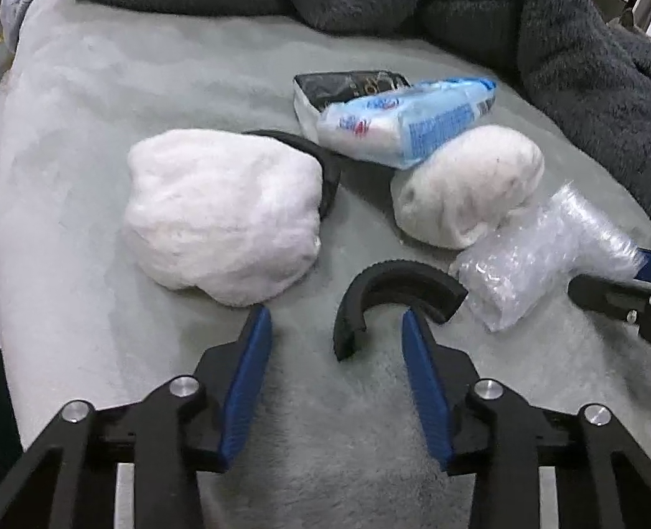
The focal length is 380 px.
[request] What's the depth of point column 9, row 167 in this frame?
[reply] around 0.168 m
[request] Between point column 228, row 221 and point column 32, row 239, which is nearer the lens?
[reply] point column 228, row 221
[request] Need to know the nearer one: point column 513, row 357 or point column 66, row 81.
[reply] point column 513, row 357
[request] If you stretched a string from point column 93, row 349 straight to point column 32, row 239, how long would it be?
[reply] around 0.072 m
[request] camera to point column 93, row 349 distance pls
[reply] around 0.118 m
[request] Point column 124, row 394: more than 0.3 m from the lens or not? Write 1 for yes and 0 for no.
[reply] 0
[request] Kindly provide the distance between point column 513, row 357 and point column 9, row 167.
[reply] around 0.286 m
